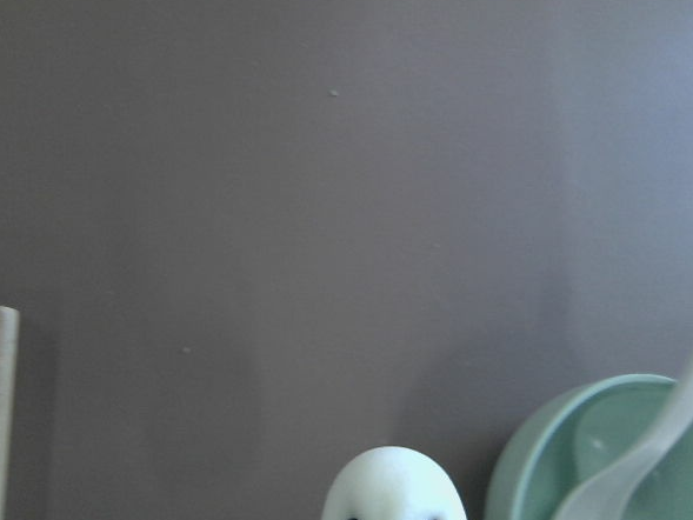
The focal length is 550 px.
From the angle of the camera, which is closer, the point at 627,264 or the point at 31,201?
the point at 31,201

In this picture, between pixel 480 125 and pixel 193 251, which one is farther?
pixel 480 125

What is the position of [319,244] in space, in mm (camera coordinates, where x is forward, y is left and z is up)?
(267, 13, 8)

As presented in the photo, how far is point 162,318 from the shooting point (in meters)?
0.24

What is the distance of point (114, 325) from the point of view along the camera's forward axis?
236 mm

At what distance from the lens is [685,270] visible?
0.34 metres

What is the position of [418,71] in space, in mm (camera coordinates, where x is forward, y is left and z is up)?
(301, -40, 104)

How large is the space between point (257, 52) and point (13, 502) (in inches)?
8.77

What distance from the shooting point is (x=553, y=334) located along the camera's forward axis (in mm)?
299

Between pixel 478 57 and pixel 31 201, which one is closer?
pixel 31 201

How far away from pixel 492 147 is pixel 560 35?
0.10 metres

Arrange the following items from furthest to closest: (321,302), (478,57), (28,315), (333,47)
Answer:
(478,57) → (333,47) → (321,302) → (28,315)

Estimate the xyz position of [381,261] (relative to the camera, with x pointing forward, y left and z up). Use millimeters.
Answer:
(275, -18, -1)

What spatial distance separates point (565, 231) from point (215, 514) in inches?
9.21

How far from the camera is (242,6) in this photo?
276mm

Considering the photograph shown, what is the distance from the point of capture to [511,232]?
30.1cm

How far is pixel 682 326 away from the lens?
0.33 m

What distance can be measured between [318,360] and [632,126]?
250 millimetres

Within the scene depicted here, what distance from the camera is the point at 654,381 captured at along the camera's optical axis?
0.26 metres

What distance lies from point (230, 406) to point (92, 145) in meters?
0.13

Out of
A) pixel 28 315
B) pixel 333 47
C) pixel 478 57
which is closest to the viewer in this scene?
pixel 28 315

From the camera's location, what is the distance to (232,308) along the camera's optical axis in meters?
0.25

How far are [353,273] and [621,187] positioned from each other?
0.18 meters
